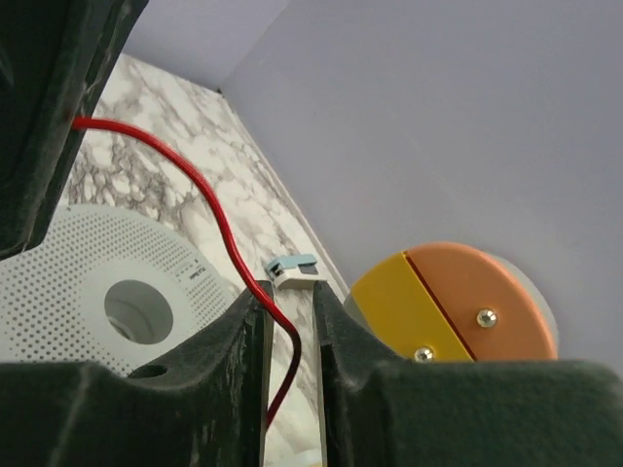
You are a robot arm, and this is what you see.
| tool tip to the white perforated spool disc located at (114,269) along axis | 4.0 in |
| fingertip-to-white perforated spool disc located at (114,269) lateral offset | Left by 5.5 in |
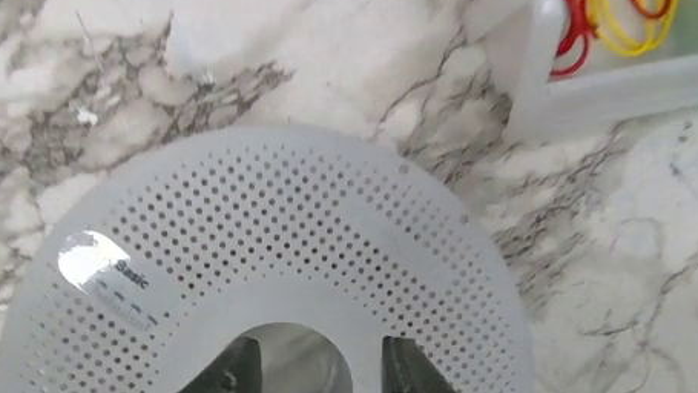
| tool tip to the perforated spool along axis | 3.4 in |
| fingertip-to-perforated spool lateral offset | Left by 0.8 in |
